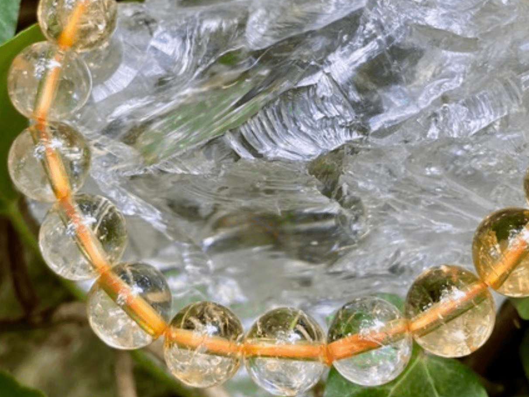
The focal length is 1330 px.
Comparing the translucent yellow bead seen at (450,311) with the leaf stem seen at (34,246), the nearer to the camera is the translucent yellow bead.
